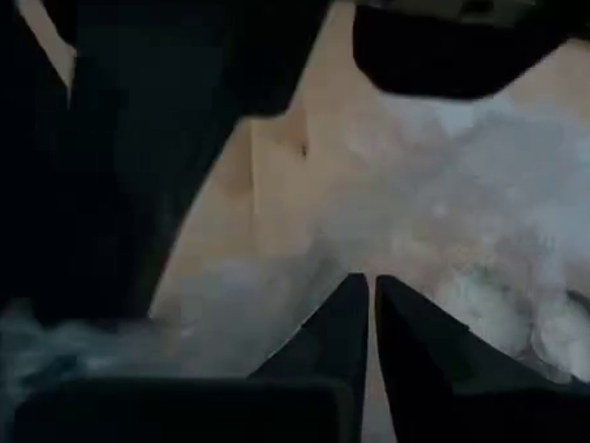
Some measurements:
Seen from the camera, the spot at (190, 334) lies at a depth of 228 millimeters.
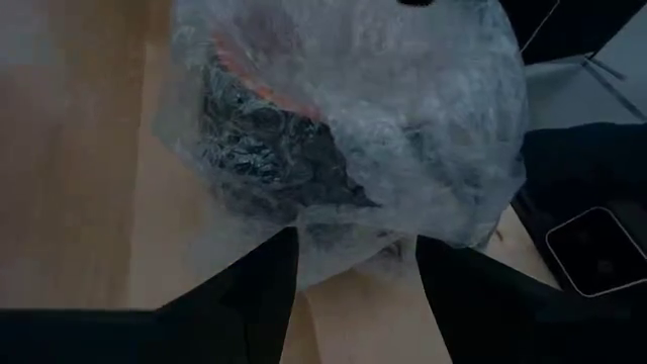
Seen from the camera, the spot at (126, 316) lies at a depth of 34 millimeters.
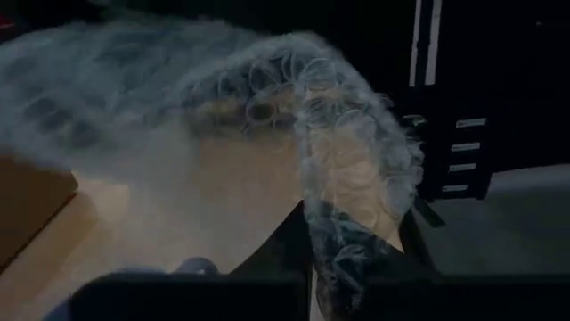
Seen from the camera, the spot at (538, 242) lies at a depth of 1021 millimeters.
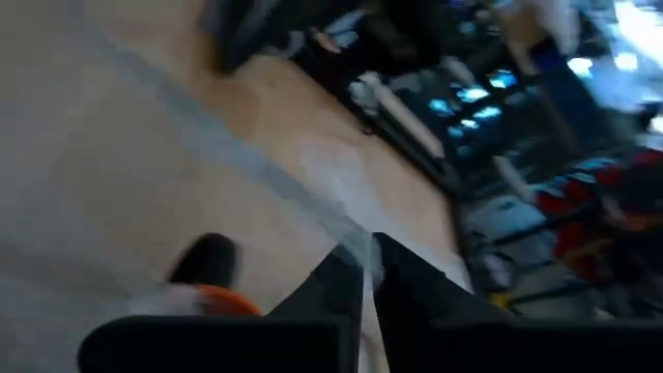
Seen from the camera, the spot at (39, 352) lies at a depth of 181 millimeters.
